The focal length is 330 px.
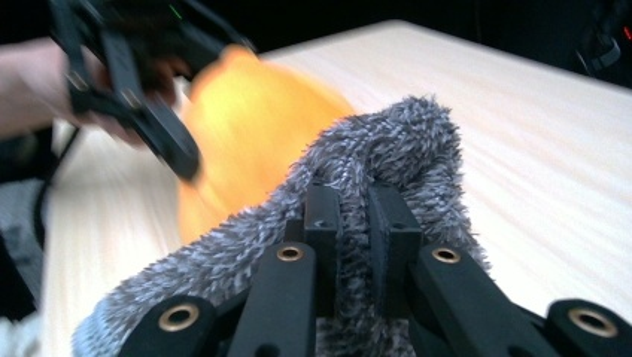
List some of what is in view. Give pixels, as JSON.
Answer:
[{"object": "grey sock", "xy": [395, 140]}]

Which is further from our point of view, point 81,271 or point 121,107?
point 81,271

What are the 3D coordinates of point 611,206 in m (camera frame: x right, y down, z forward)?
(0.230, 0.022, 0.249)

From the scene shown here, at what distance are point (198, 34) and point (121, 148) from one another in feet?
0.722

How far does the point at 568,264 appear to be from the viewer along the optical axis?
0.213 m

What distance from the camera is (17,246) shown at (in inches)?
45.22

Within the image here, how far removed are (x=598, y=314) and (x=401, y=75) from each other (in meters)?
0.447

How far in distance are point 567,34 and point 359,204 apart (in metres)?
1.573

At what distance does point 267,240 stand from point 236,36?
0.546ft

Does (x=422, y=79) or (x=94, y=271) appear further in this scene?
(x=422, y=79)

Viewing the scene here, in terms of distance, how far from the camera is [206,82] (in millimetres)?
178

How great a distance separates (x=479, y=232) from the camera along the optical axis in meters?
0.238

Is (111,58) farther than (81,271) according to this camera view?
No

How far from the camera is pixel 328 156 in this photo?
3.77 inches

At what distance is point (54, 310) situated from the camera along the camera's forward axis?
8.34 inches

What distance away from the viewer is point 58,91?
0.769ft

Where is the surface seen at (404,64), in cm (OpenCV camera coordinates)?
(13.4, -17.2, 48.8)

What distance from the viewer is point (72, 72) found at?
149 mm
